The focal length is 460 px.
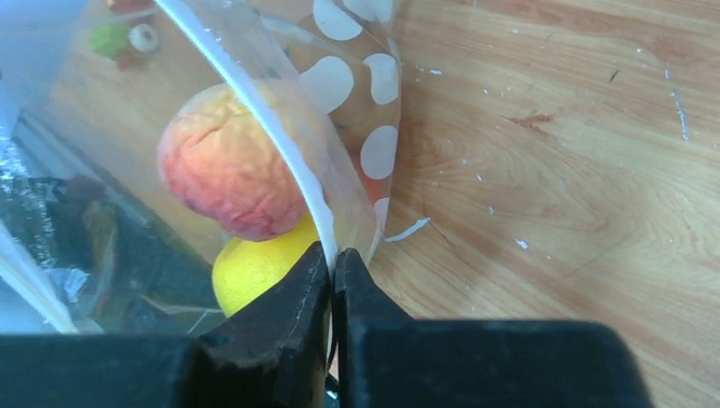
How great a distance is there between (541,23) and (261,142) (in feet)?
0.673

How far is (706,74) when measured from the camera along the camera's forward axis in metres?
0.226

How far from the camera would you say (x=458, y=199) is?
0.930 ft

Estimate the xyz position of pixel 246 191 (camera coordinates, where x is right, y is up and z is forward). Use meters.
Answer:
(-0.038, 0.004, 0.152)

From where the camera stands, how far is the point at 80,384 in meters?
0.032

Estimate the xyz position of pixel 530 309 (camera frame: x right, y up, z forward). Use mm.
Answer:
(93, -57, 253)

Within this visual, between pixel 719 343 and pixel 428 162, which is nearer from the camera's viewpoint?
pixel 719 343

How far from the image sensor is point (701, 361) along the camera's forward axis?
21.2cm

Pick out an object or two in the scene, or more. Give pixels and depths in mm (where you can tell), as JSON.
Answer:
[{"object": "yellow fruit", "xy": [261, 265], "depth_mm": 180}, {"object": "zipper", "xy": [267, 120]}]

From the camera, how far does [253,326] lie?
0.081 m

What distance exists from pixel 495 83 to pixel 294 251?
0.176 meters

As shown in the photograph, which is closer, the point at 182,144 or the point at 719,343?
the point at 182,144

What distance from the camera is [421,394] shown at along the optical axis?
0.103ft

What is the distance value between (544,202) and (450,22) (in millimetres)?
136

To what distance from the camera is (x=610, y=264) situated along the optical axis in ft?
0.773

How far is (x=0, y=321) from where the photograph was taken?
22.22 inches

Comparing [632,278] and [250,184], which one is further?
[632,278]

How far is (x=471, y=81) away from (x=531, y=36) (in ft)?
0.140
